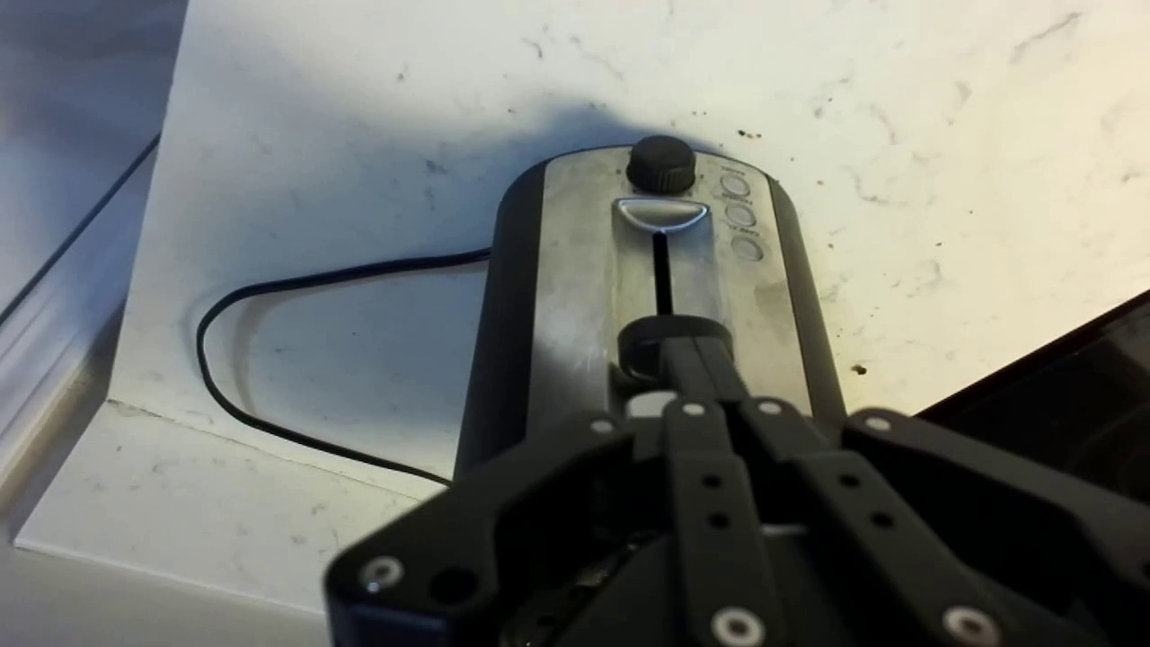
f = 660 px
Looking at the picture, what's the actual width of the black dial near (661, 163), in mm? 28 millimeters or so.
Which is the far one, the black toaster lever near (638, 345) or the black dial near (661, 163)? The black dial is further.
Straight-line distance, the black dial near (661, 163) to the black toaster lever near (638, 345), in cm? Close to 9.7 centimeters.
